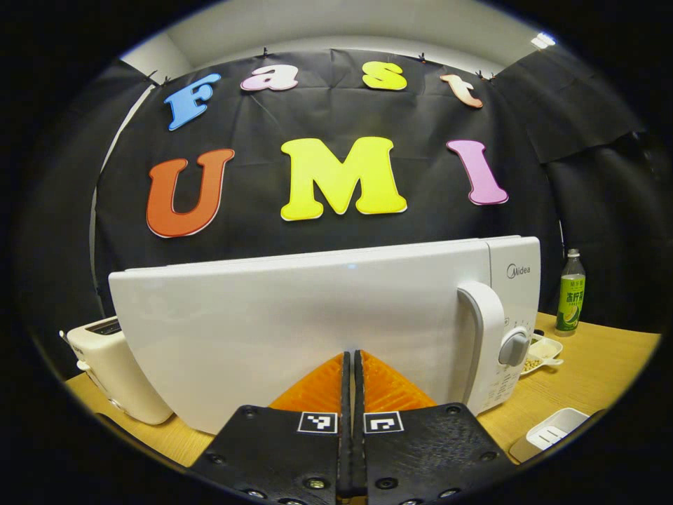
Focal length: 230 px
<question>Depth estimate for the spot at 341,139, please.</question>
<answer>The spot at 341,139 sits about 588 millimetres away.</answer>
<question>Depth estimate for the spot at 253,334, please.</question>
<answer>The spot at 253,334 sits about 138 millimetres away.</answer>
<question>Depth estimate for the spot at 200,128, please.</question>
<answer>The spot at 200,128 sits about 542 millimetres away.</answer>
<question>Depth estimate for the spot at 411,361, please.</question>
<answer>The spot at 411,361 sits about 139 millimetres away.</answer>
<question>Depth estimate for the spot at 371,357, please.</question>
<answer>The spot at 371,357 sits about 130 millimetres away.</answer>
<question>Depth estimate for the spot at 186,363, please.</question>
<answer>The spot at 186,363 sits about 137 millimetres away.</answer>
